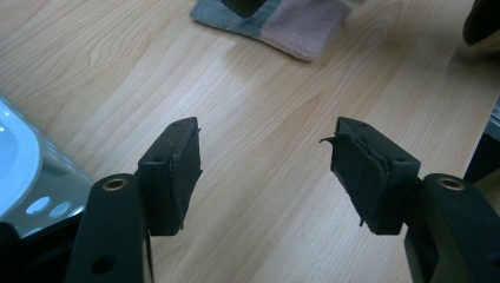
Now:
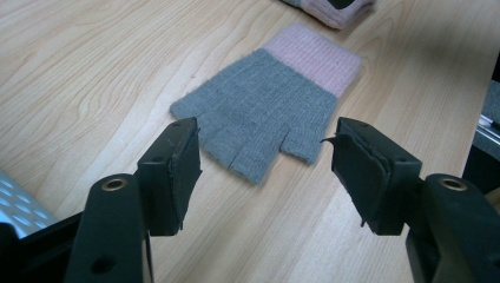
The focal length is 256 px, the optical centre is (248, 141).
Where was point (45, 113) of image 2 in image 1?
[58, 57]
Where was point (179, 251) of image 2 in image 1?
hidden
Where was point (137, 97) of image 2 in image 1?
[148, 46]
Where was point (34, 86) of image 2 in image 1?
[49, 31]
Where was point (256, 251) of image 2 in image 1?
[258, 199]
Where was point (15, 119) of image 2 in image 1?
[30, 61]
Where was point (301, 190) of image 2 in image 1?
[307, 145]
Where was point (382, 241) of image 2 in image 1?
hidden
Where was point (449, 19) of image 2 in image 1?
out of view
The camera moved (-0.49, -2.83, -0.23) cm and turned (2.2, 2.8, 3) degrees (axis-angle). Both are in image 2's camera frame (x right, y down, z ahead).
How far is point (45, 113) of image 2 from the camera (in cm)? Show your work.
Same point in image 1: (58, 57)
Lens distortion: small
Corrected for the turn = (58, 57) rotated by (-2.2, -2.8, -3) degrees = (36, 75)
Parallax in y = 75 - 113 = -38 px
Pixels from centre = 75 - 141 = -66 px
Depth = (focal length · move down - pixels from centre · move ahead) / parallax = (256 · (-2.83) - (-66) · (-0.23)) / (-38) = (-724.48 - 15.18) / (-38) = -739.66 / (-38) = 19.5 cm
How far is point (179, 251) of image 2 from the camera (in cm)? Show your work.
Same point in image 1: hidden, so can't triangulate
Depth by eye ≈ 16.2 cm
